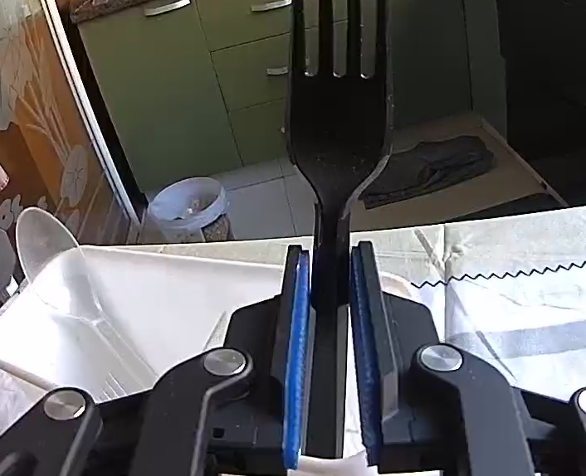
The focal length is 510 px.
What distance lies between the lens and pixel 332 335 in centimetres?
11.5

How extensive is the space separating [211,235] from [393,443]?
1.474 metres

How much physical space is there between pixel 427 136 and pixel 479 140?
0.202m

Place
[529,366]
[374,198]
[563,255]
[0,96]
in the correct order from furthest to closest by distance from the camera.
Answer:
[374,198] → [0,96] → [563,255] → [529,366]

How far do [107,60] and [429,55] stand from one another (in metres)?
1.092

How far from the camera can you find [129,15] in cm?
143.3

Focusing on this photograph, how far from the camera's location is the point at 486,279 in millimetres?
341

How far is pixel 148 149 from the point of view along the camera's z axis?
1746mm

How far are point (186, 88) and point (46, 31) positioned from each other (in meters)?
0.509

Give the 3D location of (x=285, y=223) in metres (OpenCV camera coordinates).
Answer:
(-0.026, -0.047, 1.682)

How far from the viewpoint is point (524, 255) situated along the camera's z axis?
0.347 meters

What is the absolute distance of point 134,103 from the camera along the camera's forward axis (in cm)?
162.7

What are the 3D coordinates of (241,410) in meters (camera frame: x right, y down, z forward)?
(-0.009, 0.029, 0.081)

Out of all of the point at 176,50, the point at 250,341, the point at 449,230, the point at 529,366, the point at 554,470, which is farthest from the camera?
the point at 176,50

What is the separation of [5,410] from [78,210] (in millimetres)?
1106

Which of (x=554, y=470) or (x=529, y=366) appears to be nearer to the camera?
(x=554, y=470)

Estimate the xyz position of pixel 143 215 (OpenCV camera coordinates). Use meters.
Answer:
(-0.557, -0.072, 1.855)

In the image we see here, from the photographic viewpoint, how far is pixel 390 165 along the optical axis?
176.1cm

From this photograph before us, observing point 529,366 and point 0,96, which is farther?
point 0,96

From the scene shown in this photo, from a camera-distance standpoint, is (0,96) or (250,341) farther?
(0,96)

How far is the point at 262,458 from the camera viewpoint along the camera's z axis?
0.074m

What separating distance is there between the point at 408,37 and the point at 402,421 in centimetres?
169.9

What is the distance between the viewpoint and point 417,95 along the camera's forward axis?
1.731 metres
